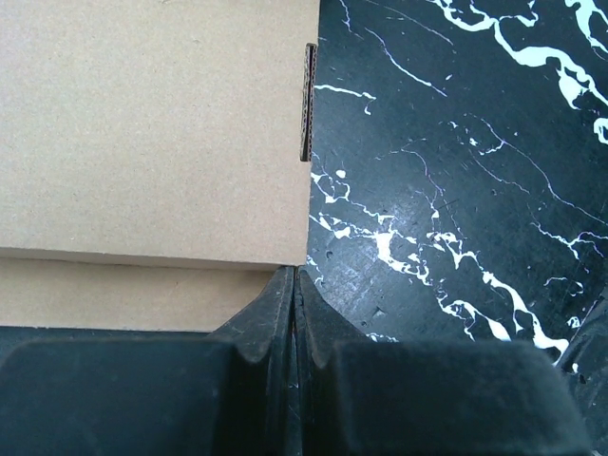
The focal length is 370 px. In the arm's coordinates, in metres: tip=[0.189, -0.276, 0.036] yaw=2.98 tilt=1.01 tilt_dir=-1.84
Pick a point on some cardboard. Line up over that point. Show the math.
Cardboard: pixel (153, 127)
Spot straight below the gripper: (285, 278)
Error right in the image ≈ -0.055 m
Error up in the image ≈ 0.056 m
Image right, in the arm's axes = (cos(yaw), sin(yaw)) = (cos(2.98), sin(2.98)) = (-0.987, 0.161)
Image up, in the arm's axes = (-sin(yaw), cos(yaw)) = (-0.161, -0.987)
Move = error right · image right + error up · image up = -0.055 · (-0.987, 0.161) + 0.056 · (-0.161, -0.987) = (0.045, -0.064) m
Goal = tip + move = (0.189, -0.276) + (0.045, -0.064) = (0.234, -0.340) m
Length of the move = √(0.045² + (-0.064)²) = 0.078 m
Lined up already (within 0.02 m)? 0.078 ≥ 0.02, so no
